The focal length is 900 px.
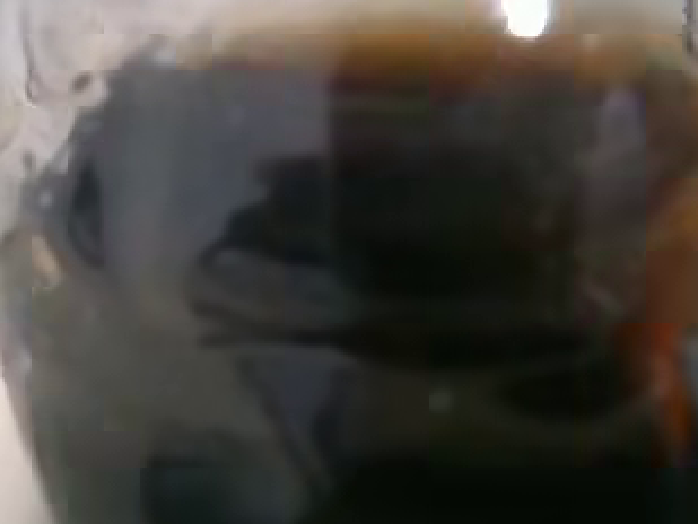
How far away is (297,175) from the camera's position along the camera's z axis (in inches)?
5.47

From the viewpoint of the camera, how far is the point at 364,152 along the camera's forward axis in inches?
5.77

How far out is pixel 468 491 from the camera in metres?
0.10

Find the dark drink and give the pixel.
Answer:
[441,421]

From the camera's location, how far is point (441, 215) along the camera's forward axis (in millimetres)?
137

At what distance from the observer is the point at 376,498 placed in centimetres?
9.5

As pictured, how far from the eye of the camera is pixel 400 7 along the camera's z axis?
0.615ft
